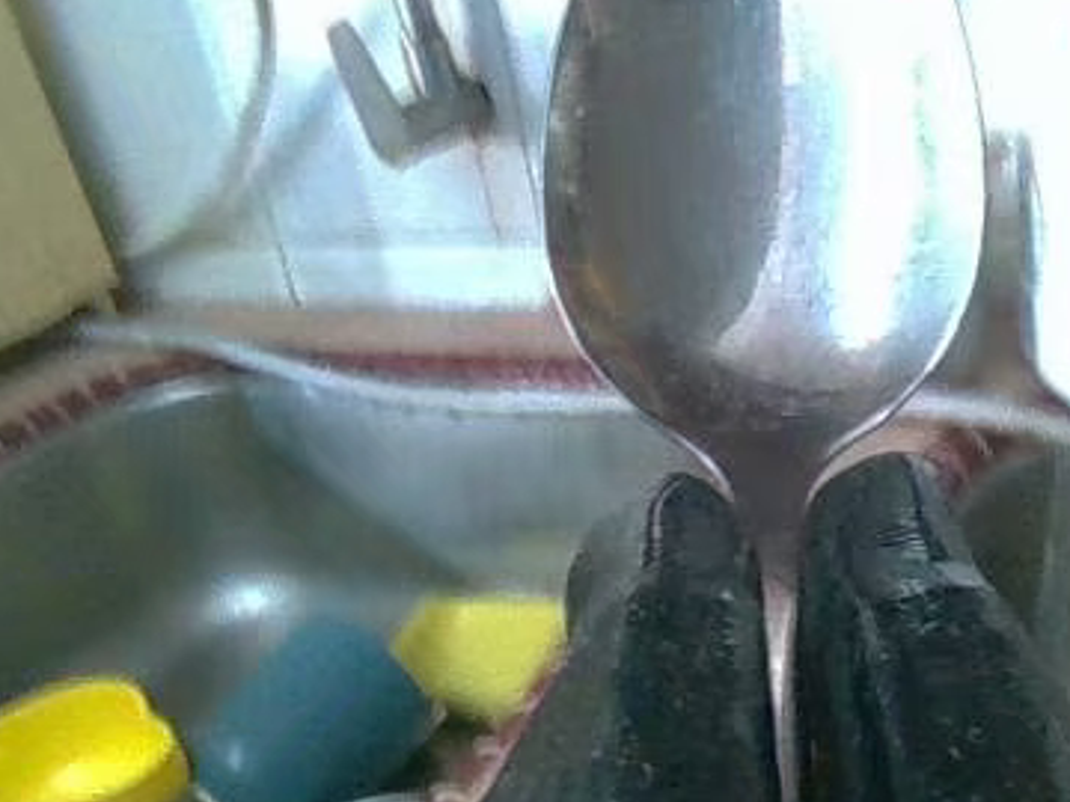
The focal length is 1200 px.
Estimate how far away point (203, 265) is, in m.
0.745
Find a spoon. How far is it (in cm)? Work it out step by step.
Location: (762, 105)
Opposite edges: (545, 160), (982, 160)
Span in pixels = 982 − 545 = 437 px
Actual span ≈ 4.2 cm
Depth = focal length × actual span ÷ span in pixels = 1200 × 4.2 ÷ 437 = 11.5 cm
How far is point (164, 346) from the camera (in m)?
0.688
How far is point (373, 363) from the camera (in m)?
0.618
